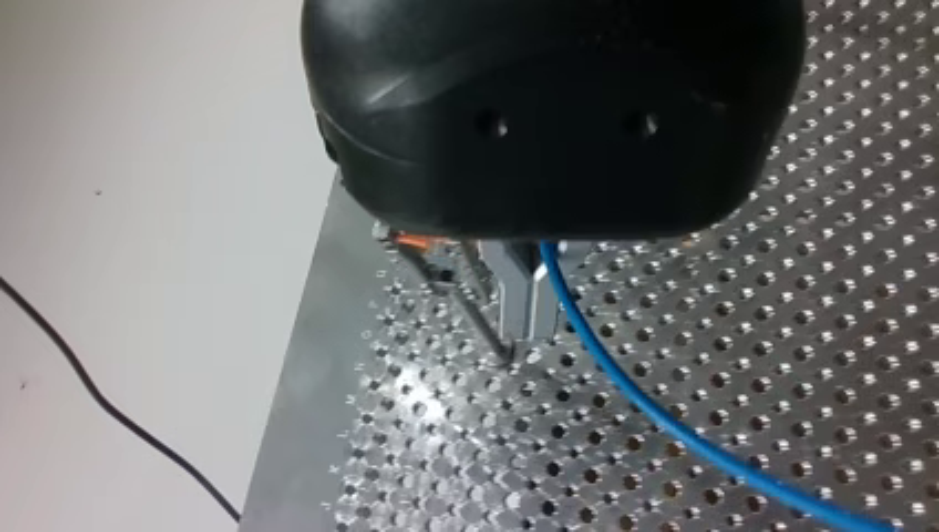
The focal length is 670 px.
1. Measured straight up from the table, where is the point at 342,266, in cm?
It's 0.0 cm up.
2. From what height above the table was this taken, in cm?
The camera is at 36.9 cm.
